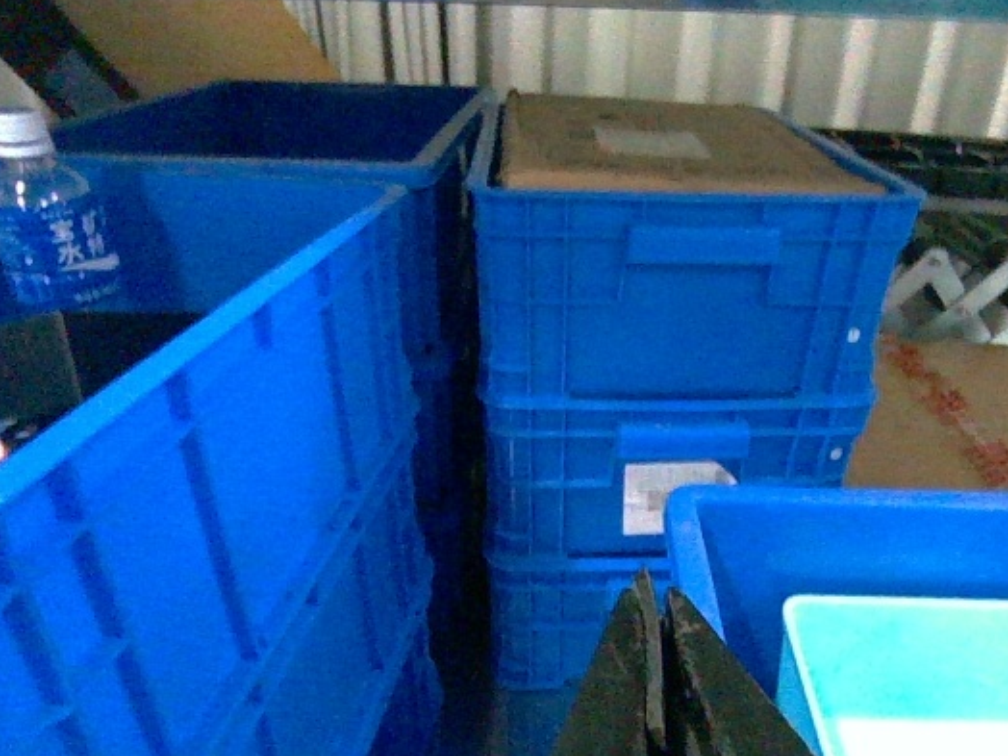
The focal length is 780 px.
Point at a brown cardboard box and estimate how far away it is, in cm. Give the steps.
Location: (566, 143)
Edge pixels: (502, 140), (830, 159)
Size in pixels = √((830 - 502)² + (159 - 140)²) = 329 px
Real size ≈ 28.0 cm
Depth = focal length · real size / size in pixels = 780 · 28.0 / 329 = 66.4 cm
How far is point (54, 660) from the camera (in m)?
0.229
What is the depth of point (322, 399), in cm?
41.7
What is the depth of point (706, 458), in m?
0.618
